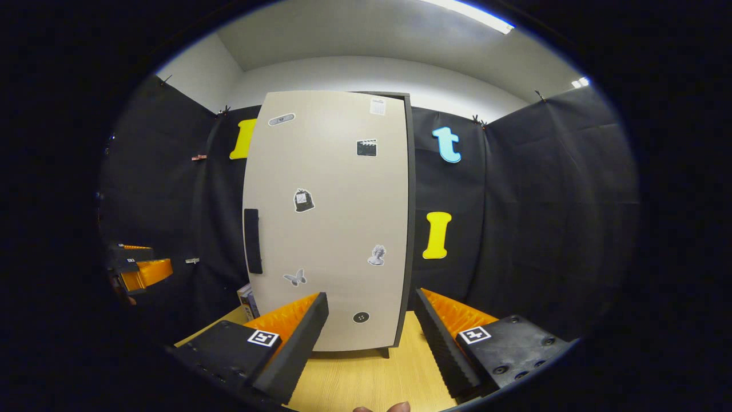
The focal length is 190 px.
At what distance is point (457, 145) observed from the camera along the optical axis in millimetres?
1019

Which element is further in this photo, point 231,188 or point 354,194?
point 231,188

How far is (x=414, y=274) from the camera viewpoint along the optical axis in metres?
0.985

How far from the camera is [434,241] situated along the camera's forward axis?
3.262 feet

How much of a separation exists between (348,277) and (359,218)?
0.467 ft

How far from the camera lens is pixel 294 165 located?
1.077 ft

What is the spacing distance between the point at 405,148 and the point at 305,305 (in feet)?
1.292

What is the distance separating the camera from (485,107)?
1084 millimetres

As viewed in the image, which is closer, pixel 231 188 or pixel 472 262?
pixel 231 188

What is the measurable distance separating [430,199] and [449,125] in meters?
0.618

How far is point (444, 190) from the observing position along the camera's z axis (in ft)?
3.296

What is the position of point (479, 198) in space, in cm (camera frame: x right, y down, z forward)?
(71.9, -8.4, 102.2)

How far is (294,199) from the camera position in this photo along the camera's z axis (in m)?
0.331

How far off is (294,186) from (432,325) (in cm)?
33.0

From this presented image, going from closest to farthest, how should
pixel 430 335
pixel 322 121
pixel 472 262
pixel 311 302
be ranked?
1. pixel 430 335
2. pixel 311 302
3. pixel 322 121
4. pixel 472 262

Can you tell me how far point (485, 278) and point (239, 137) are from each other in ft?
5.525

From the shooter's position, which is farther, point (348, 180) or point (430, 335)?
point (348, 180)

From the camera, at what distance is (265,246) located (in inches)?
12.33

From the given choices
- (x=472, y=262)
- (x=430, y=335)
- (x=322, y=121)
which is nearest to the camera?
(x=430, y=335)

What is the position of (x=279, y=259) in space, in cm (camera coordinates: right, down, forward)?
(-17.3, 11.0, 32.1)

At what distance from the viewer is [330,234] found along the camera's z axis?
0.351 metres

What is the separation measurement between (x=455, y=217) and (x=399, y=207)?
76.7cm

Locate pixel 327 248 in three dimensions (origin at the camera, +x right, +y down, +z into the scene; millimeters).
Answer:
(-78, 84, 350)
